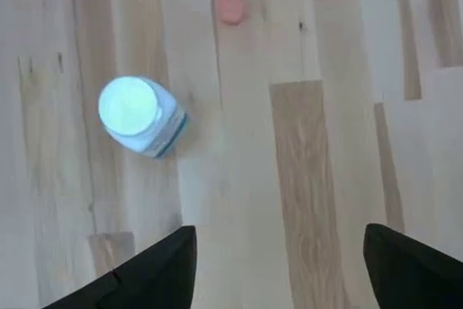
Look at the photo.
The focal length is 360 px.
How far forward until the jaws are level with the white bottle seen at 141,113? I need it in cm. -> About 13.5 cm along the axis.
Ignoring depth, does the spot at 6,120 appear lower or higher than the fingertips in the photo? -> In the photo, the spot at 6,120 appears higher than the fingertips.
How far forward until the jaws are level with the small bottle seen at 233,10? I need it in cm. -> About 23.1 cm along the axis.
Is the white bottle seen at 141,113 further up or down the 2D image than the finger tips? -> In the 2D image, the white bottle seen at 141,113 appears further up.
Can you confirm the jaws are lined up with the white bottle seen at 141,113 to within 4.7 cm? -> no
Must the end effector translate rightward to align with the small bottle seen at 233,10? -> no
